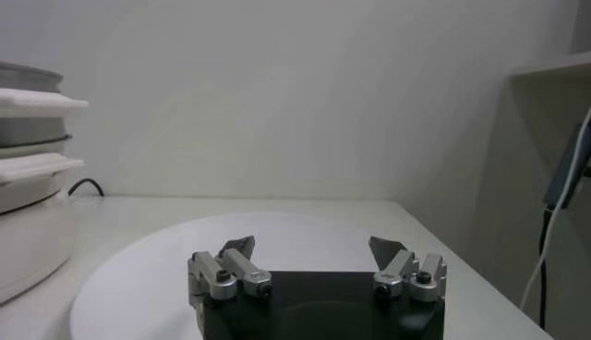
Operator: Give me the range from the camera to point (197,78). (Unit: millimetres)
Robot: Approx. 600 mm.
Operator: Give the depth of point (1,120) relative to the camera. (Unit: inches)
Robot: Approx. 9.8 in.
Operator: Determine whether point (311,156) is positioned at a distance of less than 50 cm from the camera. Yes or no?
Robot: No.
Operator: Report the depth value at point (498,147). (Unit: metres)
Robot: Approx. 0.655 m.
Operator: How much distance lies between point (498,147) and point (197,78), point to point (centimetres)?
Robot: Approx. 65.3 cm.
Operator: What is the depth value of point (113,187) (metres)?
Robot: Approx. 0.633 m.
